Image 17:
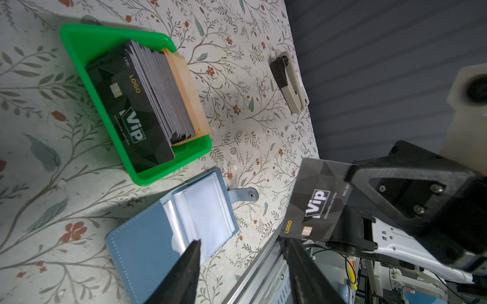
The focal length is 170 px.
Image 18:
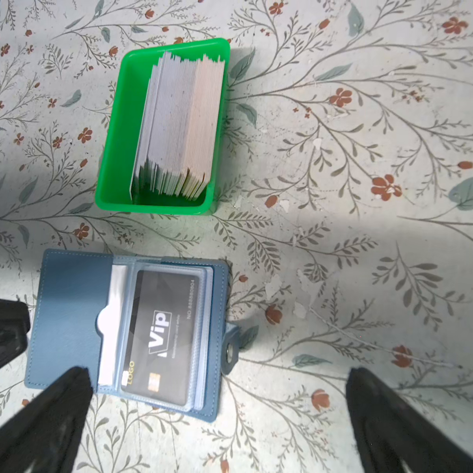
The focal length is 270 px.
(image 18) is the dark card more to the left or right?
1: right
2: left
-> 2
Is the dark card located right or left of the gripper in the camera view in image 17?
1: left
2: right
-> 2
